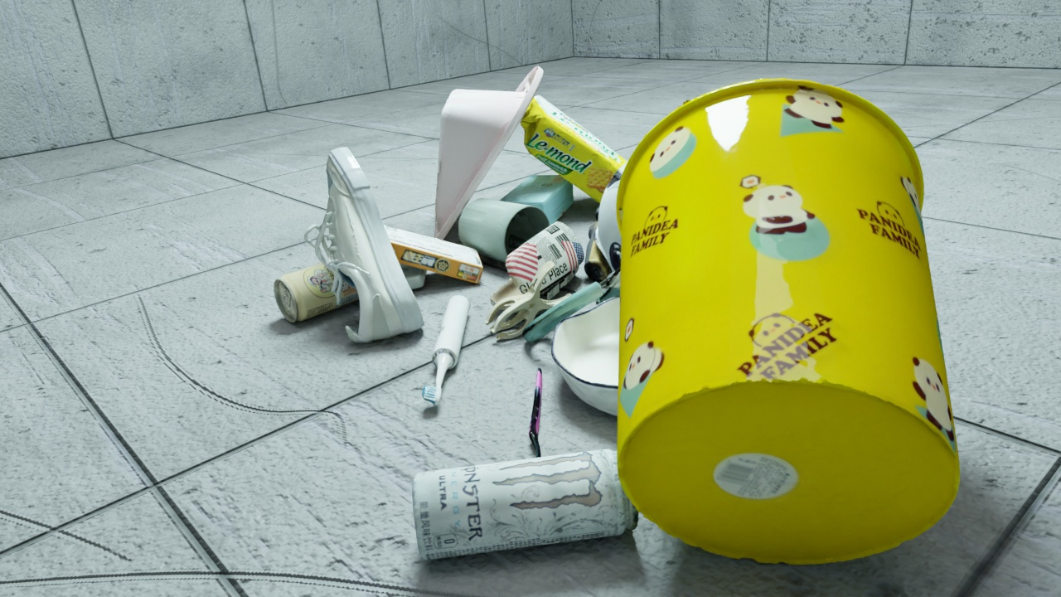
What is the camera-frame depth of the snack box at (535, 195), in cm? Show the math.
Edge pixels: (501, 199), (572, 185)
Actual size across the view ≈ 11.6 cm
Apparent size = √((572 - 501)² + (199 - 185)²) = 72 px
Focal length ≈ 760 px
Distance = focal length × actual size / apparent size = 760 × 11.6 / 72 = 122.4 cm
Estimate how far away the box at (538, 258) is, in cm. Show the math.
Edge pixels: (515, 289), (580, 243)
Actual size across the view ≈ 9.5 cm
Apparent size = √((580 - 515)² + (289 - 243)²) = 80 px
Distance = focal length × actual size / apparent size = 760 × 9.5 / 80 = 90.2 cm
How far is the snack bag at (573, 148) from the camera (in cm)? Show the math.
Edge pixels: (523, 115), (611, 180)
Actual size across the view ≈ 17.5 cm
Apparent size = √((611 - 523)² + (180 - 115)²) = 109 px
Distance = focal length × actual size / apparent size = 760 × 17.5 / 109 = 122.0 cm
